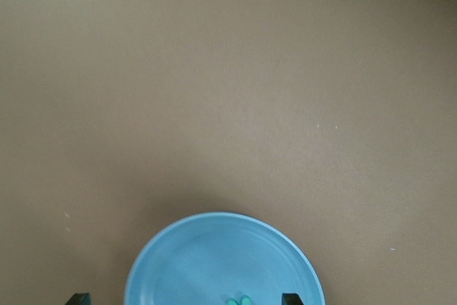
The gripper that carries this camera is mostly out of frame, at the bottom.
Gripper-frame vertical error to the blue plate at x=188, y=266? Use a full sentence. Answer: For the arm to point straight at the blue plate at x=188, y=266, its up/down shift in the end effector's frame is 0.044 m down.
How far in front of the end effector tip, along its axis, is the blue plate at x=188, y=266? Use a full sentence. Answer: Along the tool axis, the blue plate at x=188, y=266 sits beyond the tool tip by 0.168 m.
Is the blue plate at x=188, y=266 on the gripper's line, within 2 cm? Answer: No.
